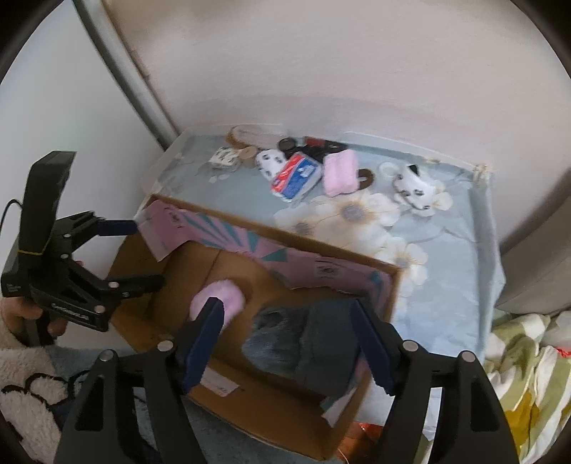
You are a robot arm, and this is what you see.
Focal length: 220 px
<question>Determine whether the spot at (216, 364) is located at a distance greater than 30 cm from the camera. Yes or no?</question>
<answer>No</answer>
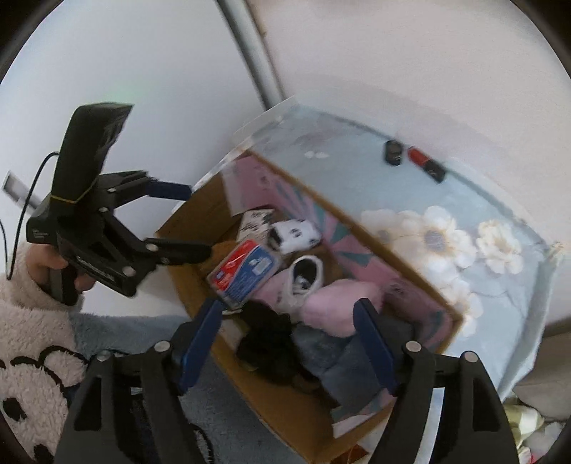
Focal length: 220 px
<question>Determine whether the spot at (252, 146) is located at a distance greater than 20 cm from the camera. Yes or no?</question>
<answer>Yes</answer>
